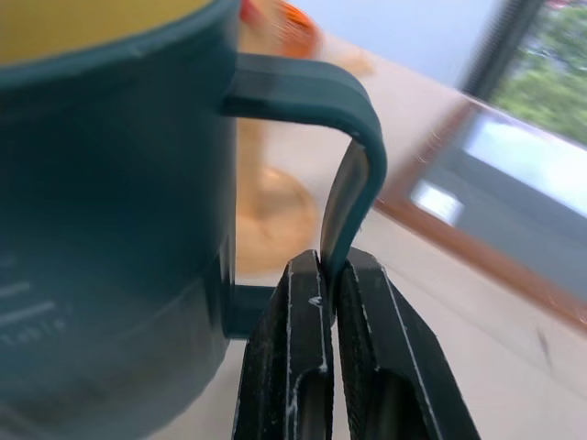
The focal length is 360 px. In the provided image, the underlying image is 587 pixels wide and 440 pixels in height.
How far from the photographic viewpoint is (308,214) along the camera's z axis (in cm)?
30.1

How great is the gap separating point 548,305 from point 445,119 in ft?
0.845

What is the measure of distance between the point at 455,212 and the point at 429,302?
0.322 feet

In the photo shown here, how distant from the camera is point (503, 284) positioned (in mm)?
295

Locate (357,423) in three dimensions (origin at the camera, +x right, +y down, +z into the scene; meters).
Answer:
(0.013, 0.038, 0.068)

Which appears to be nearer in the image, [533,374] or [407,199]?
[533,374]

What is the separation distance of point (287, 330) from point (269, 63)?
5.1cm

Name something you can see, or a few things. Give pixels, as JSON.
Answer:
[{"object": "thin handle", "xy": [352, 151]}]

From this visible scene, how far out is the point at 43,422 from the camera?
0.080 metres

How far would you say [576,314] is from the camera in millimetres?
278

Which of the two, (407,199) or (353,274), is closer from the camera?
(353,274)

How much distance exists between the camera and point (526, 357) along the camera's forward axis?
0.836 feet

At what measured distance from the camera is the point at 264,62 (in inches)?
2.77

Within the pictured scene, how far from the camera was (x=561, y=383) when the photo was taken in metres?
0.245

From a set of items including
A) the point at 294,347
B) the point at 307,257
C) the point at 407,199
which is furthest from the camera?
the point at 407,199

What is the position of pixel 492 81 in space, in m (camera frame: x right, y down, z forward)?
(0.385, -0.261, 0.674)

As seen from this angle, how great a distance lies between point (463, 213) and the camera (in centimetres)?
33.1
